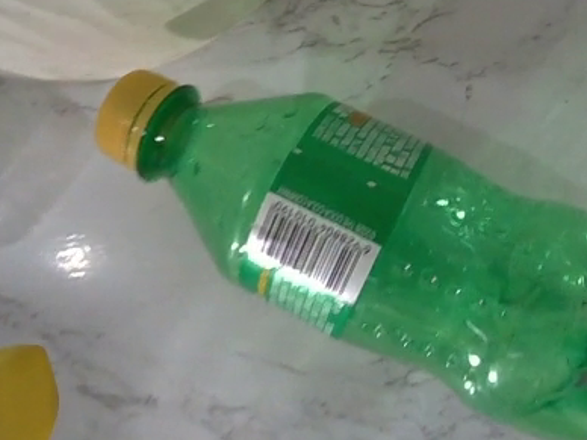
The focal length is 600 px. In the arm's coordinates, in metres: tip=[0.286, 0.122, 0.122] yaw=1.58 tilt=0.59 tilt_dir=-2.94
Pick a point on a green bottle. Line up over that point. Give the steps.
Green bottle: at (363, 230)
Going straight down, the gripper lands at: (377, 329)
Error right in the picture ≈ -0.003 m
Error up in the picture ≈ 0.025 m
Picture right, in the arm's axes = (cos(yaw), sin(yaw)) = (cos(1.58), sin(1.58)) = (-0.009, 1.000)
Picture up, in the arm's axes = (-sin(yaw), cos(yaw)) = (-1.000, -0.009)
Move = error right · picture right + error up · picture up = -0.003 · (-0.009, 1.000) + 0.025 · (-1.000, -0.009) = (-0.025, -0.003) m
Goal = tip + move = (0.286, 0.122) + (-0.025, -0.003) = (0.261, 0.119) m
Distance to move = √((-0.025)² + (-0.003)²) = 0.025 m
Lined up before moving (within 0.02 m)? 0.025 ≥ 0.02, so no
